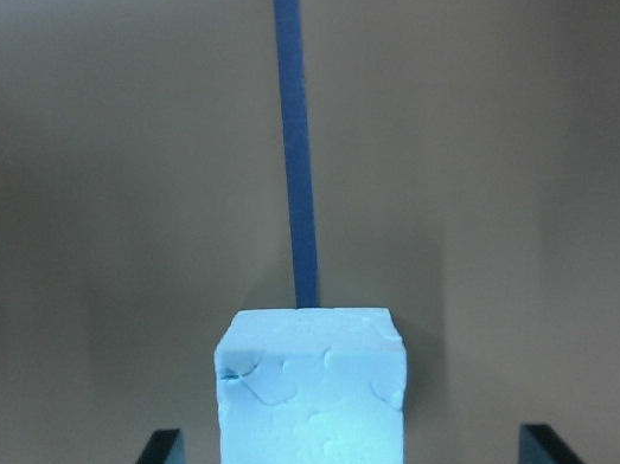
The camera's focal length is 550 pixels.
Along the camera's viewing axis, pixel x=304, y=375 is 168 millimetres out.
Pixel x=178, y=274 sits 226 millimetres from the camera.
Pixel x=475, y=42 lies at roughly 212 millimetres from the camera.
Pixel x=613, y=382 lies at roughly 224 millimetres from the camera.
